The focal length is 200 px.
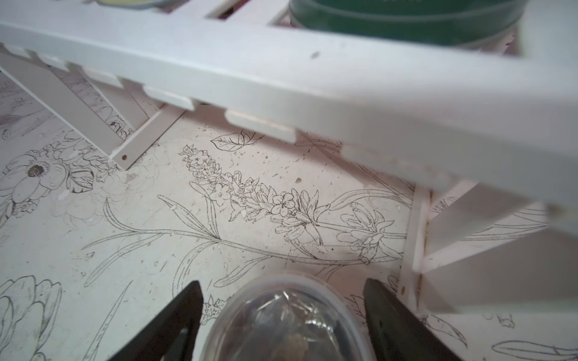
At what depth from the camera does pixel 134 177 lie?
8.59 inches

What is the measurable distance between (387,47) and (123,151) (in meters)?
0.258

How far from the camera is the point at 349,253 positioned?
6.13 inches

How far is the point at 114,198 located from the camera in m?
0.207

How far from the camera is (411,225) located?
15.9 centimetres

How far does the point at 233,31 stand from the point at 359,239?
153 millimetres

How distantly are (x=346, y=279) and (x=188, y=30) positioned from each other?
0.516 ft

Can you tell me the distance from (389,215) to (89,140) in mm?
276

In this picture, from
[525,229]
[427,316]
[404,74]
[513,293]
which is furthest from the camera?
[525,229]

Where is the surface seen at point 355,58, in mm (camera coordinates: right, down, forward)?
(14, -22, 40)

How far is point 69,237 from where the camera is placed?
0.617ft

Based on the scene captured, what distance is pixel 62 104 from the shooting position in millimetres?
166

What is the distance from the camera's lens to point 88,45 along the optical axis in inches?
2.38

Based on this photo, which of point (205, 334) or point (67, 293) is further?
point (67, 293)

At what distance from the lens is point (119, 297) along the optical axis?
0.514 feet

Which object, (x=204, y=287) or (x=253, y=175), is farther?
(x=253, y=175)

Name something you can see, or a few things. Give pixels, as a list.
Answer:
- clear lidded tub [282,325]

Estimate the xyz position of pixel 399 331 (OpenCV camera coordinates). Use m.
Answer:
(0.040, 0.049, 0.070)
